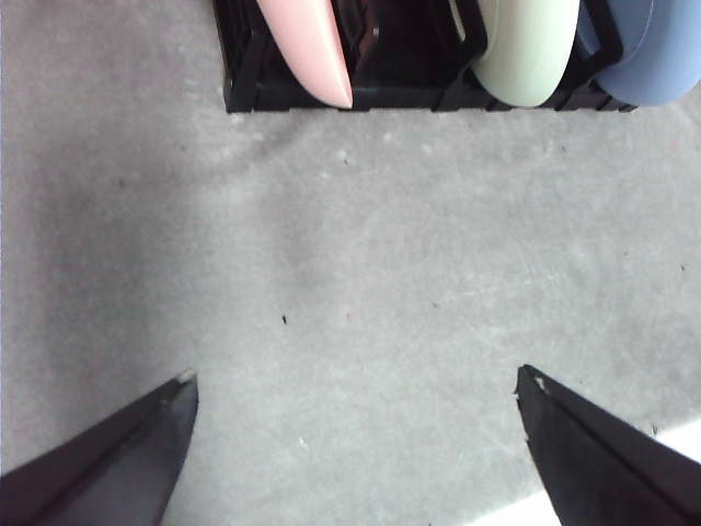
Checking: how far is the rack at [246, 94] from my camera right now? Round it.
Around 32 centimetres.
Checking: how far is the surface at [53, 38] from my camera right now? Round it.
Around 30 centimetres.
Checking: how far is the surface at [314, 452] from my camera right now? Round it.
Around 30 centimetres.
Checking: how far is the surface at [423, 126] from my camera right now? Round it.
Around 39 centimetres.
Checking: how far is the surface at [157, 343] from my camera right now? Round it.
Around 28 centimetres.
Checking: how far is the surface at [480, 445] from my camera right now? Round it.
Around 34 centimetres.
